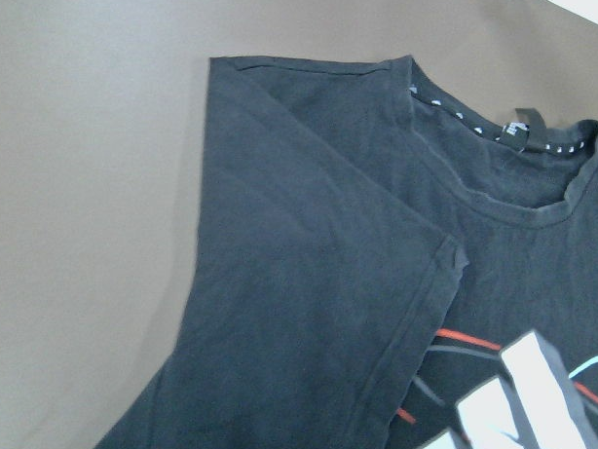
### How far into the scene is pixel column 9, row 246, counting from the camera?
216mm

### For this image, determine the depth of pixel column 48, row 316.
211mm

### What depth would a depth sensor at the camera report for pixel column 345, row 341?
248mm

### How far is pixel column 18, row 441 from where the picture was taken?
189mm

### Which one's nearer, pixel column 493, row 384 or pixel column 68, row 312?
Pixel column 68, row 312

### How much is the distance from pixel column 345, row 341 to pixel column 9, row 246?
175mm

